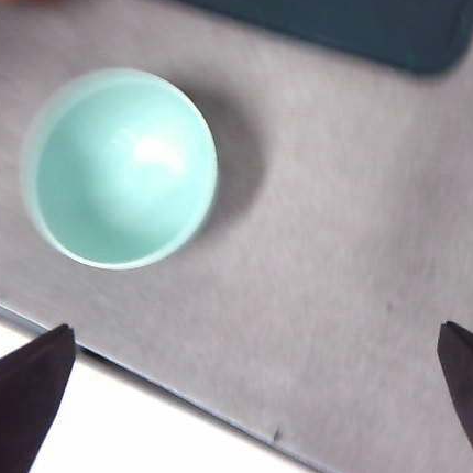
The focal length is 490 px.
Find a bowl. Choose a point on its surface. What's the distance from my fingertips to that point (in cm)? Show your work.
Where the fingertips would meet: at (260, 339), depth: about 12.3 cm
Bowl: at (121, 162), depth: about 35.8 cm
Forward = object depth - fingertip depth = 35.8 - 12.3 = 23.5 cm
Right of the fingertips: about -9.8 cm
Down from the fingertips: about -7.2 cm
Total distance = sqrt(forward^2 + right^2 + down^2) = sqrt(23.5^2 + (-9.8)^2 + (-7.2)^2) = 26.5 cm
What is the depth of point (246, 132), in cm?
35.0
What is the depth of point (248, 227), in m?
0.340
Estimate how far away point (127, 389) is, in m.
0.336
